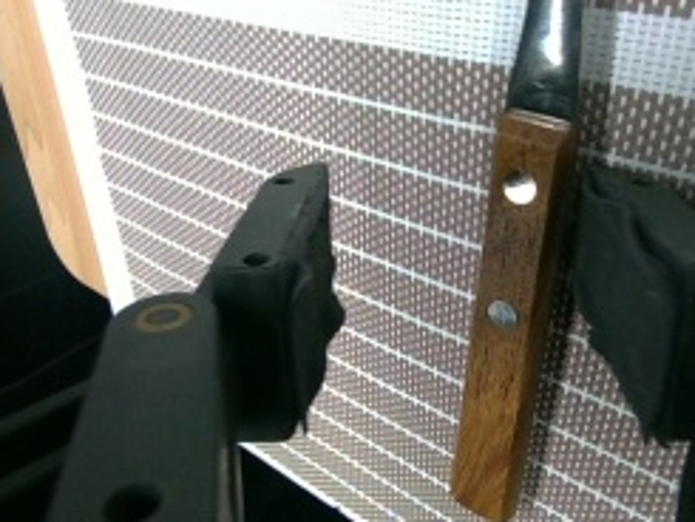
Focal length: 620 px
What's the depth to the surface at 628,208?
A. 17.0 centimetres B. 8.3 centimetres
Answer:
B.
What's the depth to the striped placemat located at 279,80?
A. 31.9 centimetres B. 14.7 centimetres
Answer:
B.
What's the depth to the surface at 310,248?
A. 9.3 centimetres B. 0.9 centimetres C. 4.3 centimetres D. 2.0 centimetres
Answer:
A.
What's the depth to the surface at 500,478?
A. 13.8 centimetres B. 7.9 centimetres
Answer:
A.
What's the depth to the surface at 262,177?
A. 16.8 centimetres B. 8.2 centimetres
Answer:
A.
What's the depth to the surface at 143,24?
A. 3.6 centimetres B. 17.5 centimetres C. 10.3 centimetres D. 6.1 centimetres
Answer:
B.
